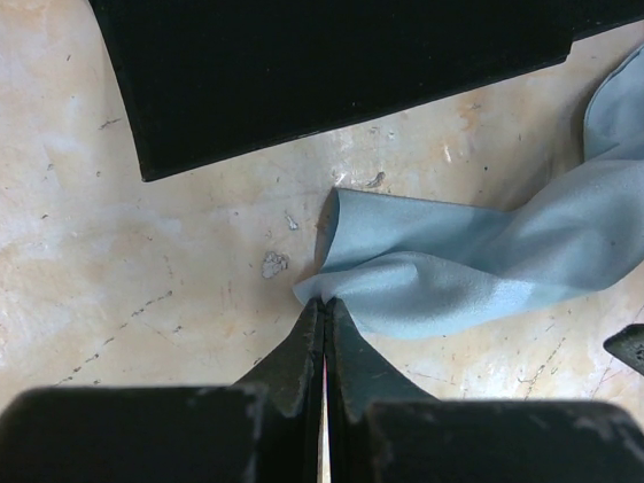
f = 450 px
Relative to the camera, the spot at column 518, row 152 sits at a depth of 0.160 m.
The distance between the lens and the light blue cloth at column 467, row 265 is 0.149 m.
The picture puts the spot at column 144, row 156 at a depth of 0.097 m.
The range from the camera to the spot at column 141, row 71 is 0.110 m.
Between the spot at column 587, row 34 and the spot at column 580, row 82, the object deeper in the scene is the spot at column 580, row 82.
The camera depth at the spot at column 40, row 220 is 0.121 m.
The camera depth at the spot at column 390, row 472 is 0.030 m.
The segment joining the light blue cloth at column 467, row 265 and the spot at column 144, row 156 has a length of 0.105 m.
